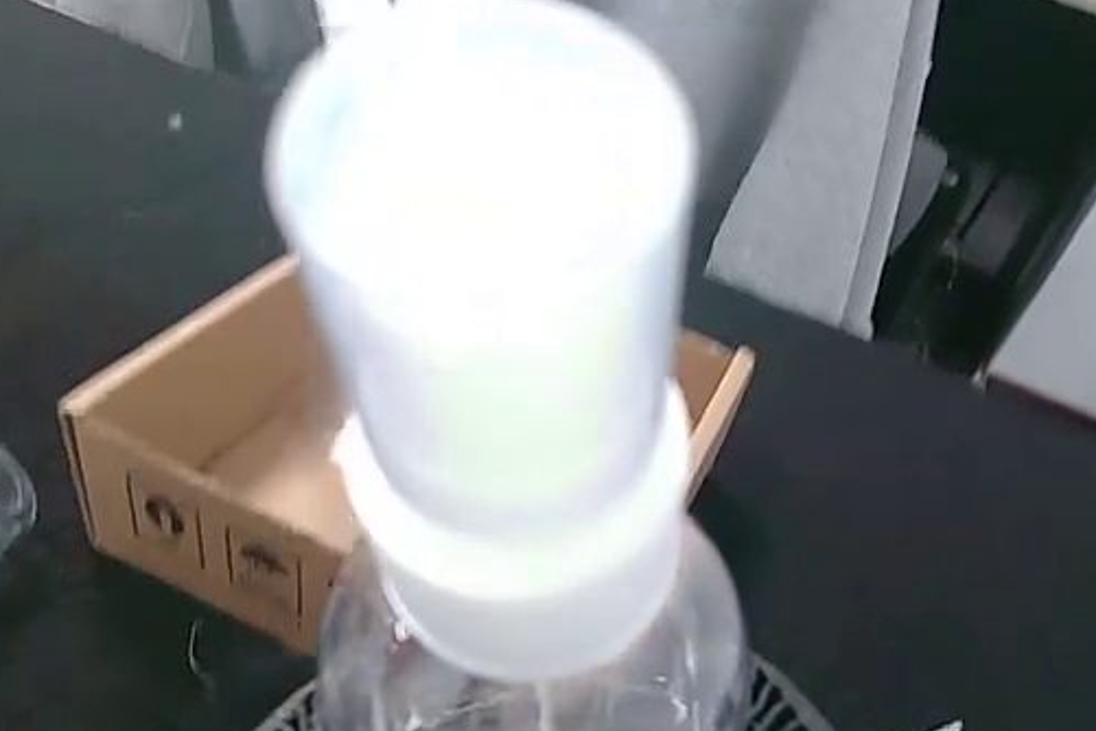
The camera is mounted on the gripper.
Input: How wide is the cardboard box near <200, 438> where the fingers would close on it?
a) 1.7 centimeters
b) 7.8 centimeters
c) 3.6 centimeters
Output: b)
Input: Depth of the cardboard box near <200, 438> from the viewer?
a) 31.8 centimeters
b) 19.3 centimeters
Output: a)
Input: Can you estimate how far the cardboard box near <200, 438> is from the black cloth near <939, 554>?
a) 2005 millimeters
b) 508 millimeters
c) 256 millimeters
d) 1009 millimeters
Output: c)
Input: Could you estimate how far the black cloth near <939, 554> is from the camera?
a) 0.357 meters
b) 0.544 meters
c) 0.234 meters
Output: a)
